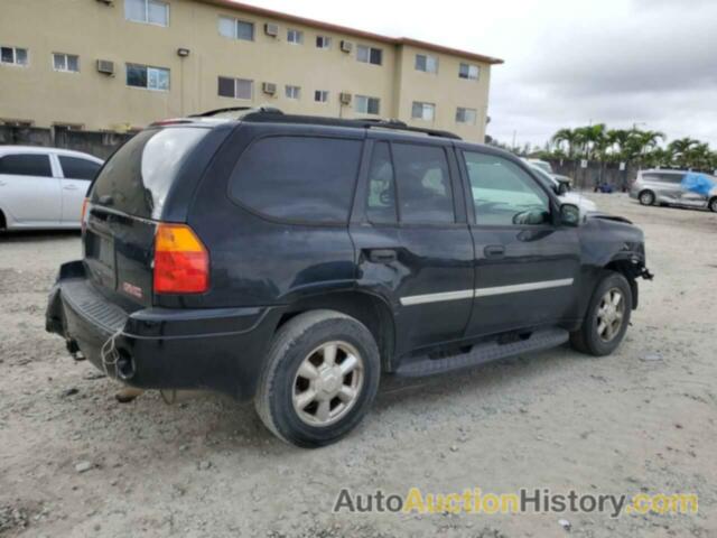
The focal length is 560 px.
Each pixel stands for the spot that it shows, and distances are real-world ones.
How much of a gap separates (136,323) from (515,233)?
2623 mm

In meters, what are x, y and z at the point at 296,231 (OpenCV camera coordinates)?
(-0.33, -0.20, 3.00)

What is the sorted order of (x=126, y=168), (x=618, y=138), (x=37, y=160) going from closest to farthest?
(x=126, y=168)
(x=37, y=160)
(x=618, y=138)

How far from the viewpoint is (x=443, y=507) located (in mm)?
2746

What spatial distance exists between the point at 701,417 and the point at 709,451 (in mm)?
527

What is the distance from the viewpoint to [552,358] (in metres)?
4.95

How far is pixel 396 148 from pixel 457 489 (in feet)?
6.57

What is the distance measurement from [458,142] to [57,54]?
2256cm

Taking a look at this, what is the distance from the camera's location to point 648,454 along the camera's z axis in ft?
10.9

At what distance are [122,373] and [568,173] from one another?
3679 centimetres

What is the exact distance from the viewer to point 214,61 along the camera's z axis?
971 inches

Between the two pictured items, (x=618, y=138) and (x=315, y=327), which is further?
(x=618, y=138)

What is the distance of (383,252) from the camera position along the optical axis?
3.30m

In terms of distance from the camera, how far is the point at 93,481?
2822 millimetres

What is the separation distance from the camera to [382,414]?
12.1 feet

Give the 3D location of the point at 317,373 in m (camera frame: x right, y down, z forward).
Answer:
(-0.23, 0.58, 3.11)

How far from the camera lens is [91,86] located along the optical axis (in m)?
22.2

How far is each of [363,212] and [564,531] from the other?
192 cm

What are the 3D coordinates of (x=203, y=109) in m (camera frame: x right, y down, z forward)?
(-6.87, -7.07, 24.98)

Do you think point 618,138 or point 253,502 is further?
point 618,138

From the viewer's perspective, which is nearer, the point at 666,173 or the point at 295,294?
the point at 295,294

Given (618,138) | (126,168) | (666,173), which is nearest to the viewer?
(126,168)

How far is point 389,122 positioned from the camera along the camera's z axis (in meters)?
3.71
